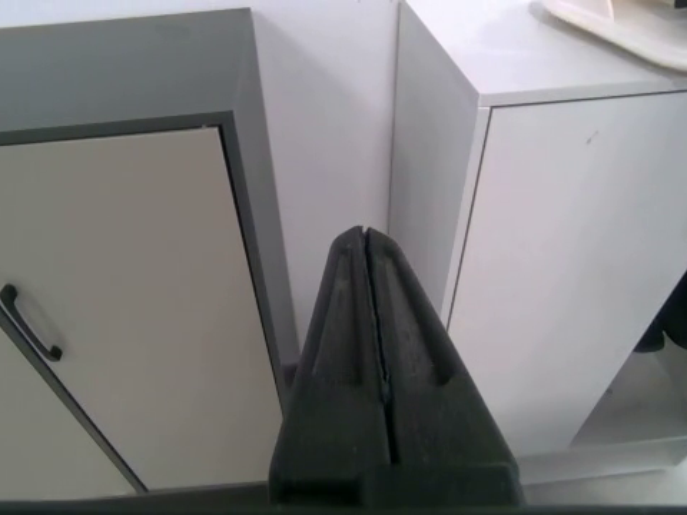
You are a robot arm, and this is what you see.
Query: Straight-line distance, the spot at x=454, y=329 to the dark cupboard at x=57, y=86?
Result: roughly 42.3cm
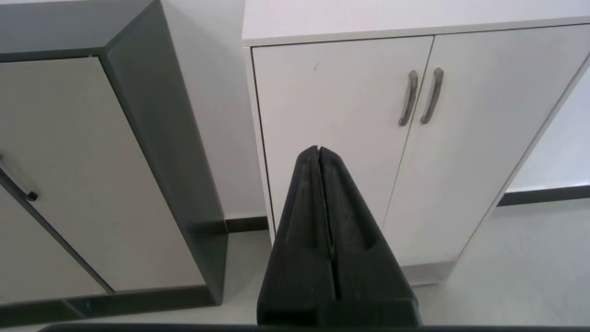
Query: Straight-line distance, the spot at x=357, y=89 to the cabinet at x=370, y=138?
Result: roughly 10.0cm
